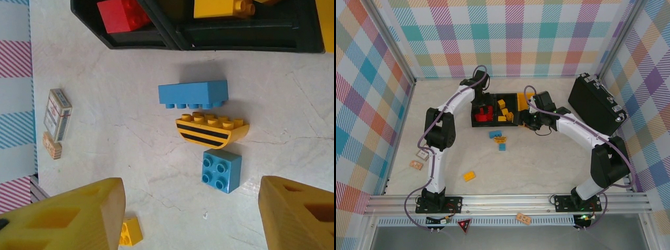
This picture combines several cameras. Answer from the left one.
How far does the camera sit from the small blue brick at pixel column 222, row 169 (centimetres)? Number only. 23.5
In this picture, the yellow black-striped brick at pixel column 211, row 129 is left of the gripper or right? right
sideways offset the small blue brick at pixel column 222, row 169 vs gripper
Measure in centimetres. 3.0 to the right
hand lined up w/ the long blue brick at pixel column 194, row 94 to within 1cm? Nope
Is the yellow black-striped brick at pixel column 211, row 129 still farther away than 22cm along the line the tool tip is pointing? Nope
